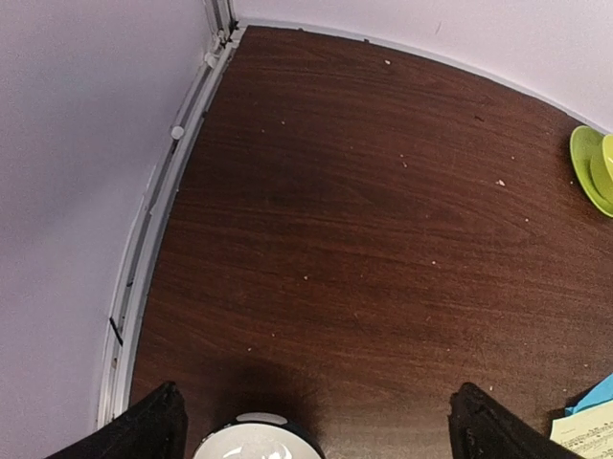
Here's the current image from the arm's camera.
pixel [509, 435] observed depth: 6 cm
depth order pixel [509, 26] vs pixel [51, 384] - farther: pixel [509, 26]
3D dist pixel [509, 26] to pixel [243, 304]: 48 cm
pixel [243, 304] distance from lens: 29 cm
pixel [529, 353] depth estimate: 29 cm
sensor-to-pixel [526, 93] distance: 41 cm
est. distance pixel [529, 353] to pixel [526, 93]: 39 cm
